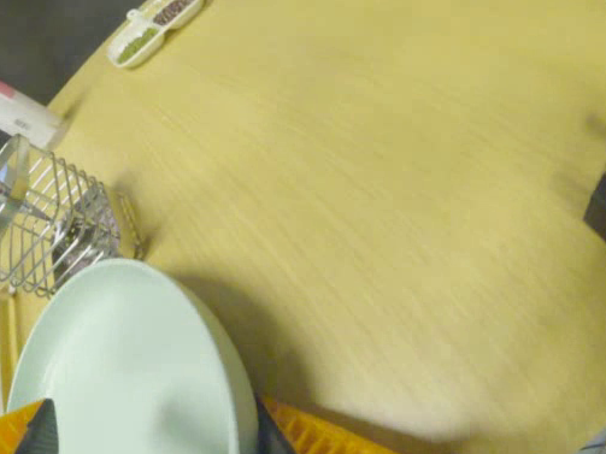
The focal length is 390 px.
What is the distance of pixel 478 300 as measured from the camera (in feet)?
0.463

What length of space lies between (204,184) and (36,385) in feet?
0.626

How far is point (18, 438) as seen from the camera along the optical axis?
0.270 ft

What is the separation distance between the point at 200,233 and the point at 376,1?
0.244 metres

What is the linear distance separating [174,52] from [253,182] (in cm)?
24.4

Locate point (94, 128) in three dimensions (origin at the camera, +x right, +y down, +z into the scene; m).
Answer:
(-0.218, -0.130, 0.375)

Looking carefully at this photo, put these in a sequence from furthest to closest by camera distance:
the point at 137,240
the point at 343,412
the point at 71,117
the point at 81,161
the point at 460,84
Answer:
the point at 71,117 → the point at 81,161 → the point at 137,240 → the point at 460,84 → the point at 343,412

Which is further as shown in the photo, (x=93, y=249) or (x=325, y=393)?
(x=93, y=249)

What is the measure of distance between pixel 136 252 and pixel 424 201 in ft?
0.571

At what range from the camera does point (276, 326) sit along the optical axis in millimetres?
173

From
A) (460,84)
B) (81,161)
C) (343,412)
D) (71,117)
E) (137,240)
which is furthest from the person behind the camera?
(71,117)

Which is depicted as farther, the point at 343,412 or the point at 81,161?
the point at 81,161

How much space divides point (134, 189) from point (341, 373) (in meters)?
0.220

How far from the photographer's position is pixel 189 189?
9.80 inches

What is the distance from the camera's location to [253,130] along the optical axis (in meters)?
0.249

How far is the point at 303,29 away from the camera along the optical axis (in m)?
0.280

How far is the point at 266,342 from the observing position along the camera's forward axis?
171mm

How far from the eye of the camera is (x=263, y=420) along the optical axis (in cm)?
12.1

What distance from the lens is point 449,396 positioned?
0.127 meters

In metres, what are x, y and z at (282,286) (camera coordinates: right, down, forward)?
(-0.009, 0.031, 0.184)

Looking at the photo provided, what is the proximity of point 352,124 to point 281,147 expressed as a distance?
0.151ft

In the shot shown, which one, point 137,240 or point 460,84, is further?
point 137,240

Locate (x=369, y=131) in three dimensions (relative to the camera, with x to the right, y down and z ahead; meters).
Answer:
(0.038, -0.057, 0.205)
